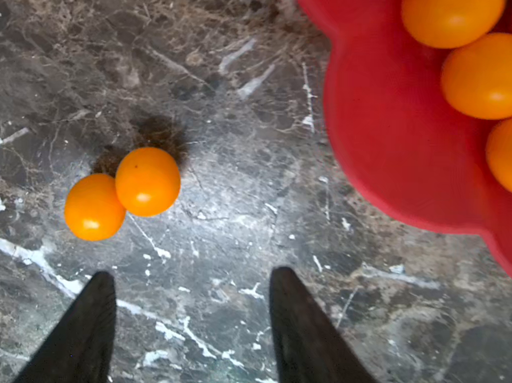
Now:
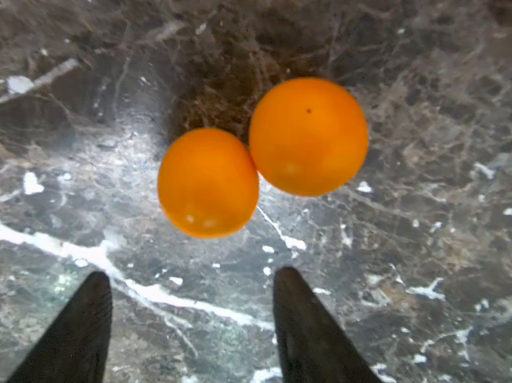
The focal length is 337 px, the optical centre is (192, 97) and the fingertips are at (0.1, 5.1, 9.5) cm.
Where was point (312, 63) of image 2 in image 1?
[161, 137]
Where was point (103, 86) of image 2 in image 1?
[43, 144]
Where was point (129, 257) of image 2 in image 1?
[58, 259]
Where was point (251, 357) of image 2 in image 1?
[142, 341]
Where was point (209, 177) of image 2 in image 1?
[100, 204]
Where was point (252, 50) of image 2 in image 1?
[128, 128]
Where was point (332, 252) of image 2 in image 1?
[187, 260]
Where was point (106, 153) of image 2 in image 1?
[44, 186]
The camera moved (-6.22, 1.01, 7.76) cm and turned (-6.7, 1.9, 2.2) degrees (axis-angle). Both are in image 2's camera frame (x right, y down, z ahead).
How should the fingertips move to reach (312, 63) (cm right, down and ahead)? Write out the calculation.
Match in image 1: (161, 137)
Lens distortion: small
Without the rotation = (161, 137) rotated by (6.7, -1.9, -2.2) degrees = (151, 99)
Shift in x = 151 − 312 = -161 px
Pixels from centre = 151 − 192 = -41 px
Depth = (focal length × move right − pixels from centre × move ahead) / shift = (337 × (-6.22) − (-41) × 7.76) / (-161) = (-2096.14 − (-318.16)) / (-161) = -1777.98 / (-161) = 11.0 cm
Right of the camera = (x − centre x) × depth / focal length = (312 − 192) × 11.0 / 337 = 3.9 cm
Down from the camera = (y − centre y) × depth / focal length = (63 − 97) × 11.0 / 337 = -1.1 cm
From the fingertips = (right, down, depth) − fingertips = (3.9, -1.1, 11.0) − (0.1, 5.1, 9.5) = (3.8, -6.2, 1.5) cm
Between the fingers? no
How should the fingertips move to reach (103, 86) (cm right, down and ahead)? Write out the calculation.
Match in image 1: (43, 144)
Lens distortion: small
Without the rotation = (43, 144) rotated by (6.7, -1.9, -2.2) degrees = (32, 111)
Shift in x = 32 − 103 = -71 px
Pixels from centre = 32 − 192 = -160 px
Depth = (focal length × move right − pixels from centre × move ahead) / shift = (337 × (-6.22) − (-160) × 7.76) / (-71) = (-2096.14 − (-1241.6)) / (-71) = -854.54 / (-71) = 12.0 cm
Right of the camera = (x − centre x) × depth / focal length = (103 − 192) × 12.0 / 337 = -3.2 cm
Down from the camera = (y − centre y) × depth / focal length = (86 − 97) × 12.0 / 337 = -0.4 cm
From the fingertips = (right, down, depth) − fingertips = (-3.2, -0.4, 12.0) − (0.1, 5.1, 9.5) = (-3.3, -5.5, 2.5) cm
Between the fingers? no
